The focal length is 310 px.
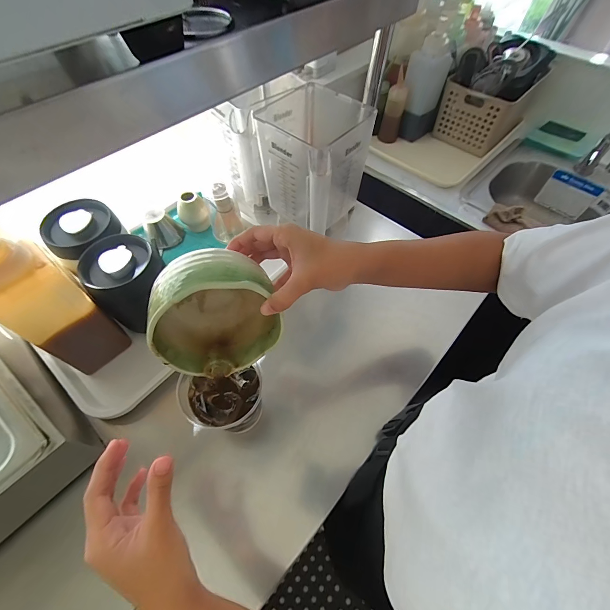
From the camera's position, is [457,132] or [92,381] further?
[457,132]

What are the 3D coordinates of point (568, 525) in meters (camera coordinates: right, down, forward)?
(0.134, 0.112, 0.156)

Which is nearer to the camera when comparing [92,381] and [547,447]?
[547,447]

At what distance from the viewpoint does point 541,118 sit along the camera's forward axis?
2.585 feet

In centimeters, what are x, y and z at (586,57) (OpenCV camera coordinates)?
(68.3, -60.0, 74.0)

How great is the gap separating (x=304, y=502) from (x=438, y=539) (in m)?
0.692

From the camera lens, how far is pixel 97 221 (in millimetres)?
457

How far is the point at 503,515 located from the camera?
0.601 feet

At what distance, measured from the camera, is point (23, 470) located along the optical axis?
319 mm

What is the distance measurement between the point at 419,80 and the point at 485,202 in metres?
0.345

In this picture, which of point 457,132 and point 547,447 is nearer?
point 547,447

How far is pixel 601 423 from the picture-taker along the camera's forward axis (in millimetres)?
164

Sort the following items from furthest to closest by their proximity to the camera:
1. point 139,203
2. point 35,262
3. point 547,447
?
point 139,203 → point 35,262 → point 547,447

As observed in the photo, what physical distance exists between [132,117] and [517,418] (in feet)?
1.820

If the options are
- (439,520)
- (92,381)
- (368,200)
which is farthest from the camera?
(368,200)

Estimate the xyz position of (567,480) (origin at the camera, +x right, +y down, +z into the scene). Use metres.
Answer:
(0.141, 0.095, 0.164)

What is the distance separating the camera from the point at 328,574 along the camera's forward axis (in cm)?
42.3

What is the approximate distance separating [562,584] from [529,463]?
55 millimetres

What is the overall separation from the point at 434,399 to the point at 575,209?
76.3 cm

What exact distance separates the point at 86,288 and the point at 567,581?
492 millimetres

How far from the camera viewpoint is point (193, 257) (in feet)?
0.875

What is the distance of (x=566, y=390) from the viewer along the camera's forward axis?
0.603 feet

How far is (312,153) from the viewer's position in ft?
1.354
